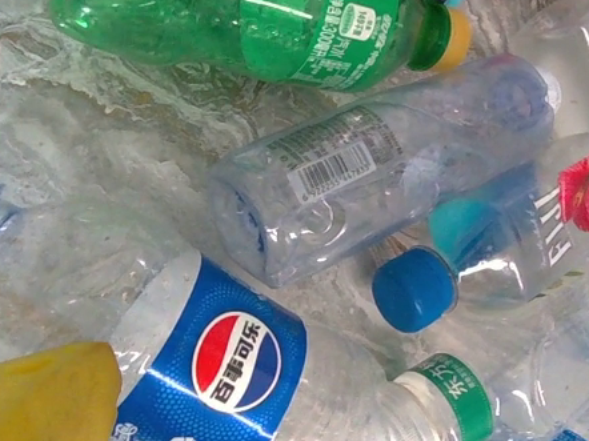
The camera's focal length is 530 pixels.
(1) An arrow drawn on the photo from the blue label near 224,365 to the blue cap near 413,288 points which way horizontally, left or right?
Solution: right
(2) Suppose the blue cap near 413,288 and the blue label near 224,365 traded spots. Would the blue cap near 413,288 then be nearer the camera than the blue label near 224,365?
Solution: yes
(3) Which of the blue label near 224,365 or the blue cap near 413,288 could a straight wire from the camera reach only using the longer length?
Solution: the blue cap
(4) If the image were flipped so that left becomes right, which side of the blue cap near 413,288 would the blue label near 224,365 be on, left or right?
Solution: right
